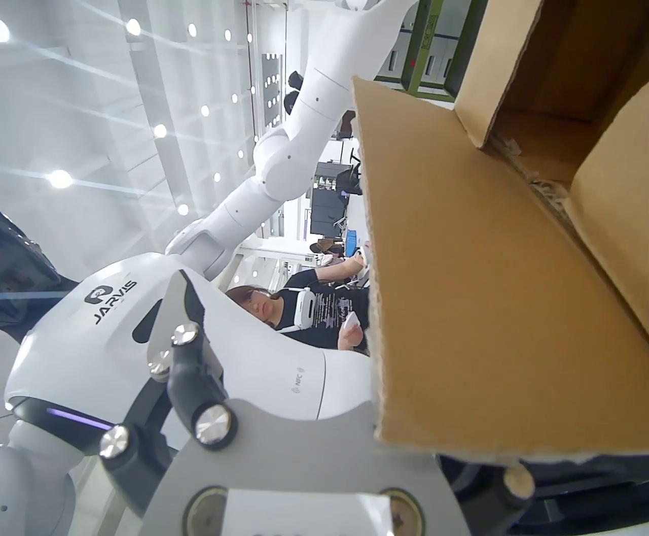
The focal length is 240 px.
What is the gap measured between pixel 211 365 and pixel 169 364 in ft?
0.04

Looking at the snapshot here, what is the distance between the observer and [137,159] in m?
4.02

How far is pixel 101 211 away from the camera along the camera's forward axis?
363.2cm

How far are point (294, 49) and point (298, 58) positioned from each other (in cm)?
19.0

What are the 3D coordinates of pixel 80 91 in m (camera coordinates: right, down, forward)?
(-3.251, -2.351, 3.013)

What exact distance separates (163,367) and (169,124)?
5780 mm

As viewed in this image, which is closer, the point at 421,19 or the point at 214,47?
the point at 421,19

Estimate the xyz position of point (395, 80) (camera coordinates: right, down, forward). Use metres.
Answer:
(0.547, -1.246, 1.606)

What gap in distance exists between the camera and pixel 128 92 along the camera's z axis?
360.5cm

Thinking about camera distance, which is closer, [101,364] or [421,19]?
[101,364]

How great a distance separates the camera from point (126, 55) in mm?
3417

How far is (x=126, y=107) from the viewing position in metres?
3.65

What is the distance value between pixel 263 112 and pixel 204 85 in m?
1.75

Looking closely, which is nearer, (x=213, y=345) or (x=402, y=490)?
(x=402, y=490)

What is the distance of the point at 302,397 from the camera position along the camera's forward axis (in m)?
0.34

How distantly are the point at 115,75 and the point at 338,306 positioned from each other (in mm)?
4916

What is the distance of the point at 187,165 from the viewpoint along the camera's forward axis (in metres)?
5.05

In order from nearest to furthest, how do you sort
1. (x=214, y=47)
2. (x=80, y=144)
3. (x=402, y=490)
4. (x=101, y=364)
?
(x=402, y=490)
(x=101, y=364)
(x=80, y=144)
(x=214, y=47)

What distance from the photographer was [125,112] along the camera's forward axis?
3.65m

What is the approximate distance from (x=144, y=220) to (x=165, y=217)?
17.57 inches

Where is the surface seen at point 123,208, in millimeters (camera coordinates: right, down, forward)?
(-3243, -884, 3943)

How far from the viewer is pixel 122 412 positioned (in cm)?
27.3

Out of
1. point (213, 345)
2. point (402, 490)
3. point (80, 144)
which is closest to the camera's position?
point (402, 490)
